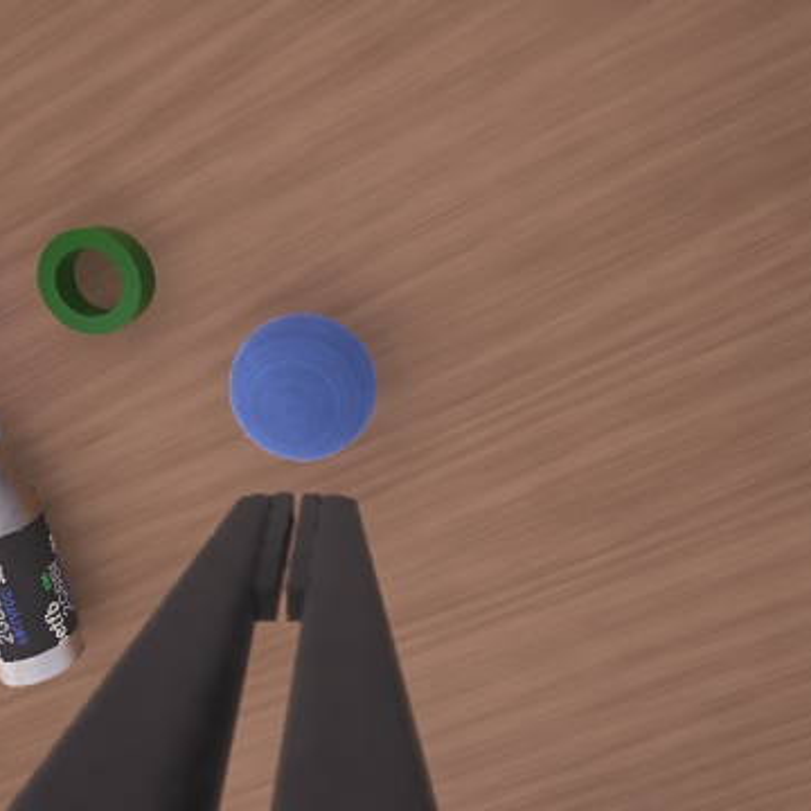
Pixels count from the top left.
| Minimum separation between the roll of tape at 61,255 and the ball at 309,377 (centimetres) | 5.4 cm |
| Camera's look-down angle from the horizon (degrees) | 72 degrees |
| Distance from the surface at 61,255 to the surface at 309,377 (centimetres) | 13.5 cm |
